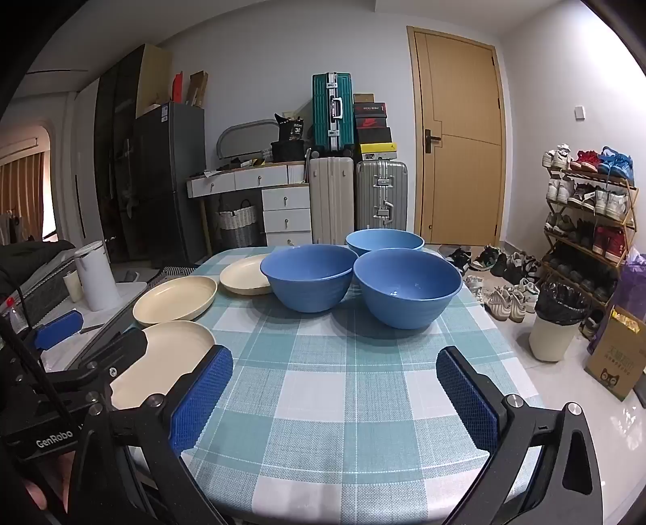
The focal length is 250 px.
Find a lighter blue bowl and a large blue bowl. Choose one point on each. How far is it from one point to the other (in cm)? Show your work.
Lighter blue bowl: pixel (389, 238), depth ≈ 58.1 cm
Large blue bowl: pixel (407, 286), depth ≈ 43.5 cm
Offset across the image ≈ 11.3 cm
Depth offset = 58.1 - 43.5 = 14.6 cm
Total distance = sqrt(offset across the image^2 + depth offset^2) = sqrt(11.3^2 + 14.6^2) = 18.5 cm
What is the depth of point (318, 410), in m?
0.25
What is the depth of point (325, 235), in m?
1.73
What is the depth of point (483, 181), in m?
1.90
